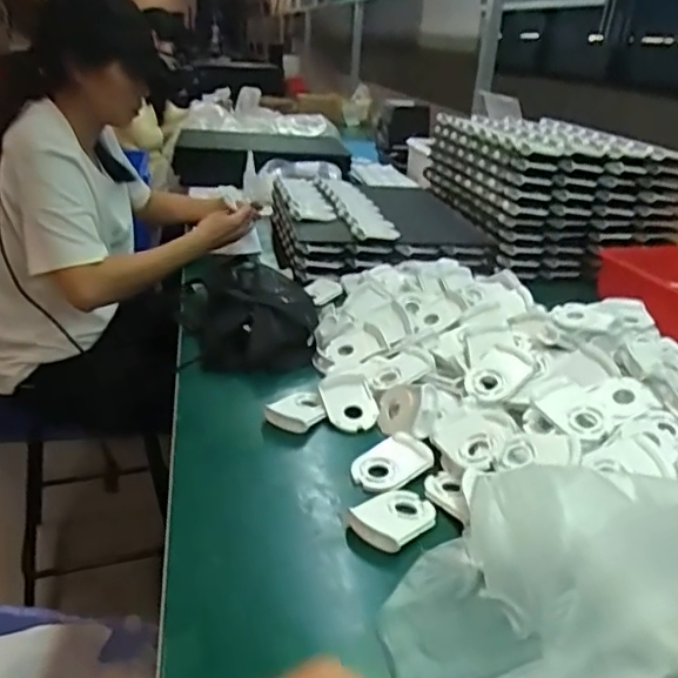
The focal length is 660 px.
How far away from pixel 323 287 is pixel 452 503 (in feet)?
2.014

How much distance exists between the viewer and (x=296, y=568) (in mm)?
546

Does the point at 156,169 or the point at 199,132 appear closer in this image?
the point at 199,132

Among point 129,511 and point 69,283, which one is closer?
point 69,283

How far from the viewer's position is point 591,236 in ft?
4.260

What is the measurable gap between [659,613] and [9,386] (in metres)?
1.154

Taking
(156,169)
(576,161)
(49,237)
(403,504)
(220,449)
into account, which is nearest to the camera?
(403,504)

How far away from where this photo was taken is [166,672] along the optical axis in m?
0.437

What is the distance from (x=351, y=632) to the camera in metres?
0.502

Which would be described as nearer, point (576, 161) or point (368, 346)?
point (368, 346)

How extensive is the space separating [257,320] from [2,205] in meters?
0.515

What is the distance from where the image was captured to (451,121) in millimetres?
1529

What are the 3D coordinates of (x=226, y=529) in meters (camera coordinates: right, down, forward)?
(-0.099, 0.167, 0.579)

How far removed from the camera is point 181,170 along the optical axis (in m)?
1.903

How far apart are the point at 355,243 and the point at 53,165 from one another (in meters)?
0.529

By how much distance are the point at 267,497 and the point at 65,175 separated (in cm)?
77.0

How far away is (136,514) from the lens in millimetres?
1845

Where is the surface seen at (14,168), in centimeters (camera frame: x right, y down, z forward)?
(-54.6, -28.7, 111.6)

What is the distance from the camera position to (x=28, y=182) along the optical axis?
106.1 centimetres

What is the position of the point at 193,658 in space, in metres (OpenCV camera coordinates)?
(-0.101, 0.222, 0.458)

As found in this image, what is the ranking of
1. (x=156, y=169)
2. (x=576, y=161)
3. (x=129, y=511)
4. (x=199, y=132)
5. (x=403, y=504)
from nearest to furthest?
(x=403, y=504), (x=576, y=161), (x=129, y=511), (x=199, y=132), (x=156, y=169)

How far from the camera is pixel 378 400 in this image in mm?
789

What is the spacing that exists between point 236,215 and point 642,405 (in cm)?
84.5
